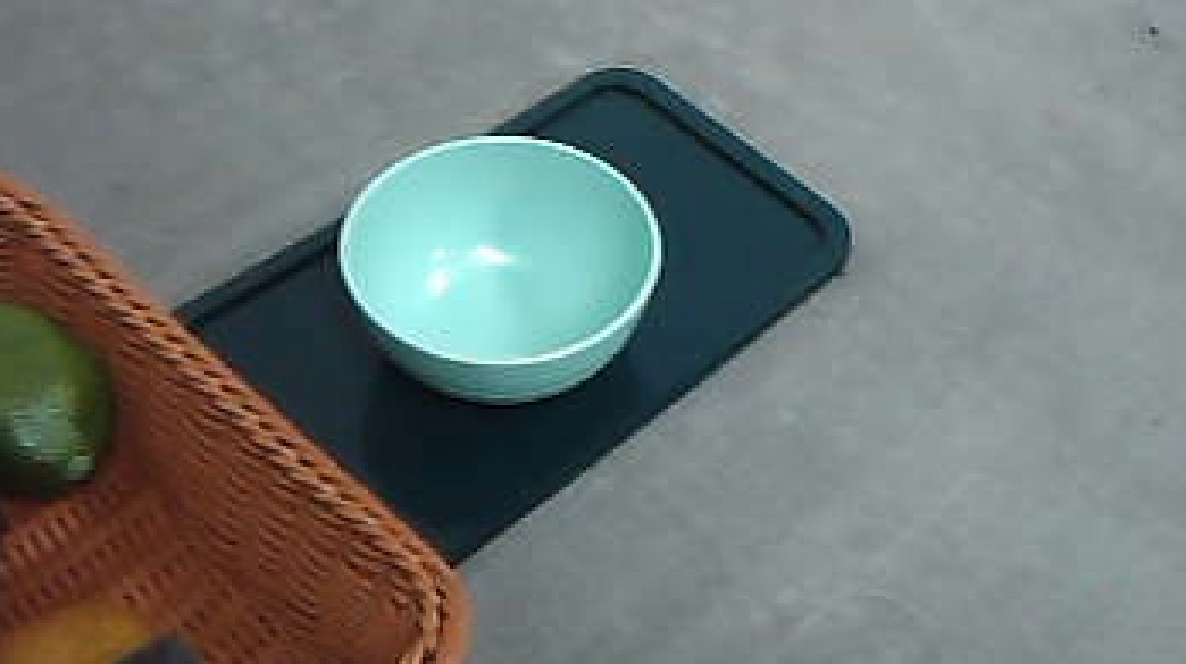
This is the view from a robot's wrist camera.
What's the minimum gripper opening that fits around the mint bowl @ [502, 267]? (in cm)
12.2 cm.
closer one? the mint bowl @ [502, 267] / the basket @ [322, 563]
The basket.
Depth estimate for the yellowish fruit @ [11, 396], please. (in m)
0.517 m.
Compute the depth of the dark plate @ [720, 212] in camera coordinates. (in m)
0.697 m.
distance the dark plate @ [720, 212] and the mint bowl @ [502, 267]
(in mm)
104 mm.
